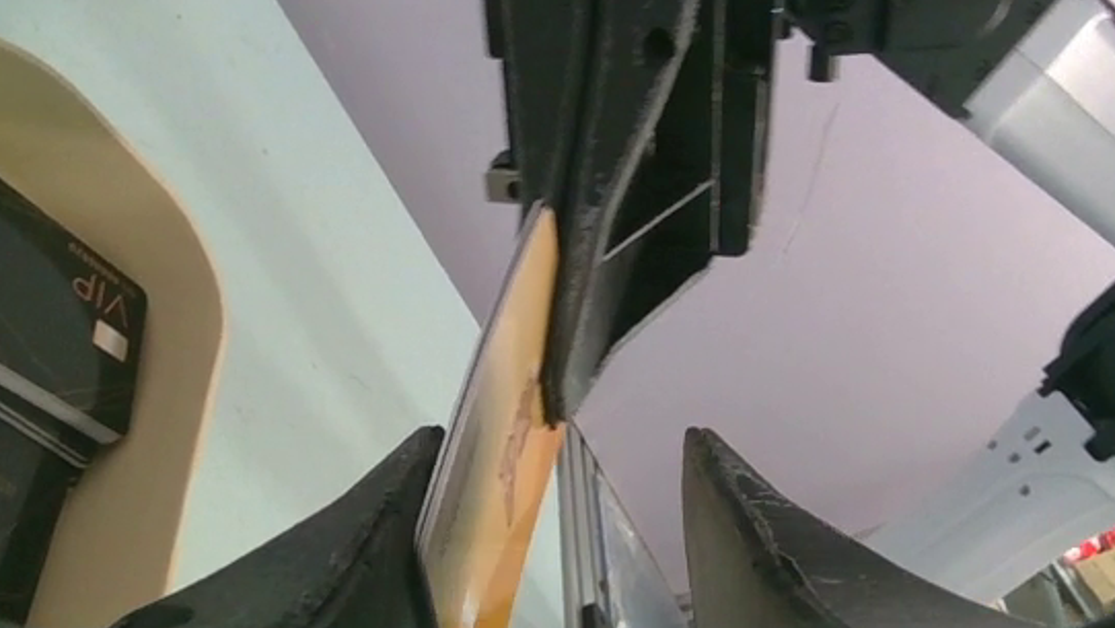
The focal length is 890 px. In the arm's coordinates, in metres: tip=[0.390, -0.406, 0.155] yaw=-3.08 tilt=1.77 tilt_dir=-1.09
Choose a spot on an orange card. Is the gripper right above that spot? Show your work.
Orange card: at (500, 447)
Going straight down, the gripper lands at: (495, 473)
Error right in the image ≈ -0.003 m
Error up in the image ≈ 0.001 m
Image right, in the arm's axes = (cos(yaw), sin(yaw)) = (cos(-3.08), sin(-3.08)) = (-0.998, -0.062)
Image up, in the arm's axes = (-sin(yaw), cos(yaw)) = (0.062, -0.998)
Move = error right * image right + error up * image up = -0.003 * (-0.998, -0.062) + 0.001 * (0.062, -0.998) = (0.003, -0.001) m
New position = tip + move = (0.390, -0.406) + (0.003, -0.001) = (0.393, -0.407) m
Length of the move = sqrt(0.003^2 + (-0.001)^2) = 0.003 m
Lined up (within 0.02 m)? 0.003 < 0.02, so yes
